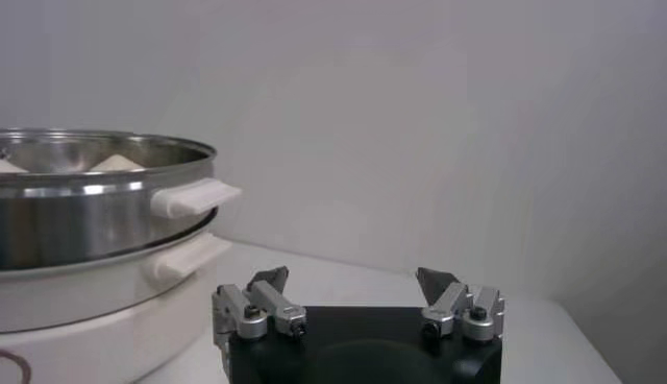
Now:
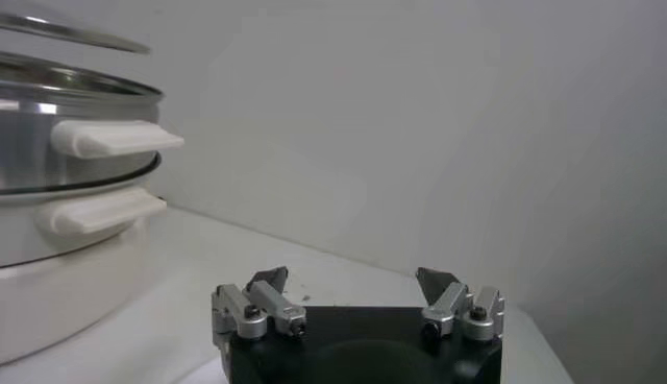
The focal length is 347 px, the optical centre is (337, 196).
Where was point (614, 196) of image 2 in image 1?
[629, 187]
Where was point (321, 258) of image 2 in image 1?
[359, 272]
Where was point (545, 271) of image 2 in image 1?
[572, 264]
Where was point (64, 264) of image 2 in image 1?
[161, 302]
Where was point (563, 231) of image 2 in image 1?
[584, 224]
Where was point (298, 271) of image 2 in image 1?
[341, 287]
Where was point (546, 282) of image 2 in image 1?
[574, 273]
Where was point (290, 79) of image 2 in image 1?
[313, 115]
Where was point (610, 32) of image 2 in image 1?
[603, 38]
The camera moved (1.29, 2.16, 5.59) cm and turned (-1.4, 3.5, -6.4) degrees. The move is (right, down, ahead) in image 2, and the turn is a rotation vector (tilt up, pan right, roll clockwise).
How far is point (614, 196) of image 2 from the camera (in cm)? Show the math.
Match in image 1: (629, 187)
Lens distortion: small
Corrected for the turn = (629, 187) rotated by (1.4, -3.5, 6.4) degrees = (594, 209)
Disparity in x = 594 - 614 = -20 px
Pixels from centre = 594 - 337 = 257 px
Depth = (focal length × move right - pixels from centre × move ahead) / disparity = (347 × 1.29 - 257 × 5.59) / (-20) = (447.63 - 1436.63) / (-20) = -989 / (-20) = 49.5 cm
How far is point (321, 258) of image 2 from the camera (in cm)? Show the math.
Match in image 1: (359, 272)
Lens distortion: small
Corrected for the turn = (359, 272) rotated by (1.4, -3.5, 6.4) degrees = (330, 264)
Disparity in x = 330 - 321 = 9 px, too small to triangulate
Depth ≈ 57.7 cm
